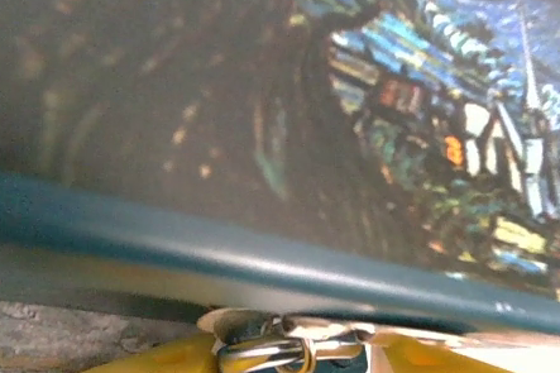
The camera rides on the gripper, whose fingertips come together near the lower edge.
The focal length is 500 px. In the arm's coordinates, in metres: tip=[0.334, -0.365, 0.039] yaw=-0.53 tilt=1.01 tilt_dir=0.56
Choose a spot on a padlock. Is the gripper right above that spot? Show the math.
Padlock: at (287, 354)
Spot straight below the gripper: (291, 357)
Gap right in the picture ~ -0.013 m
Gap up in the picture ~ -0.001 m
Picture right, in the arm's axes = (cos(yaw), sin(yaw)) = (cos(-0.53), sin(-0.53)) = (0.863, -0.506)
Picture up, in the arm's axes = (-sin(yaw), cos(yaw)) = (0.506, 0.863)
Move = gap right * picture right + gap up * picture up = -0.013 * (0.863, -0.506) + (-0.001) * (0.506, 0.863) = (-0.012, 0.006) m
New position = tip + move = (0.334, -0.365) + (-0.012, 0.006) = (0.322, -0.359) m
Distance to move = sqrt((-0.012)**2 + 0.006**2) = 0.013 m
Lined up (within 0.02 m)? 0.013 < 0.02, so yes
